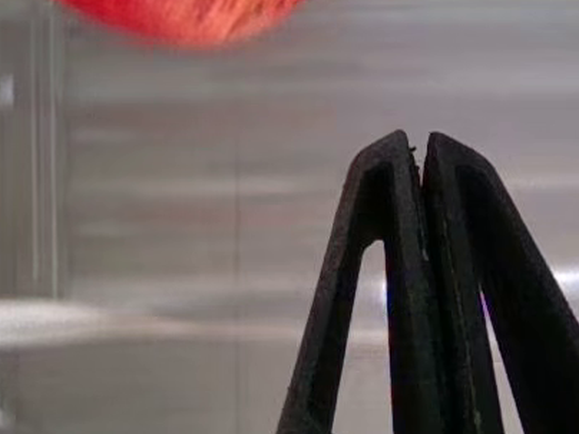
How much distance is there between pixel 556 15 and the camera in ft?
0.756

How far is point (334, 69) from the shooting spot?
230 millimetres

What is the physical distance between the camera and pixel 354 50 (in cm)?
23.0

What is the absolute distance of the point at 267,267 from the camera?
9.04 inches

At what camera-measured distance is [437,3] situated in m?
0.230

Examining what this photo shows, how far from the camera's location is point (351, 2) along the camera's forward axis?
9.01 inches

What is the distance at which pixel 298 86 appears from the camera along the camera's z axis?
230 millimetres

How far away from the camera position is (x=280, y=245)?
0.230 metres

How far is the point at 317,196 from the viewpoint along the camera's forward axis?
230 millimetres
